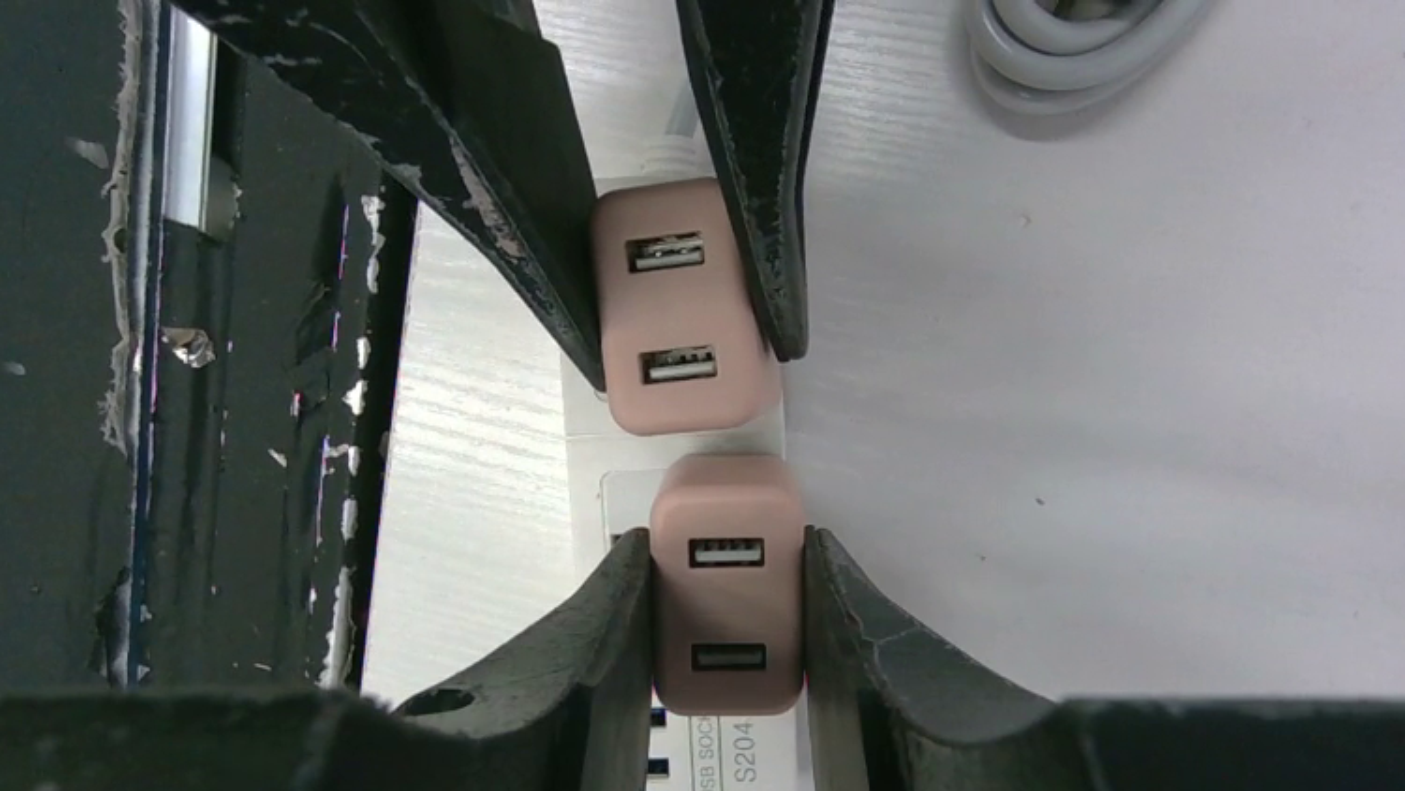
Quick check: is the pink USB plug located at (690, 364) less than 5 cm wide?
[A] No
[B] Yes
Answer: B
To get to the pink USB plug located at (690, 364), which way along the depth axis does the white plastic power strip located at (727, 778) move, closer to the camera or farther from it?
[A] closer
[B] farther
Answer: A
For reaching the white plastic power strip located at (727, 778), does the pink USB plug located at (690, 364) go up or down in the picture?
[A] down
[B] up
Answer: A
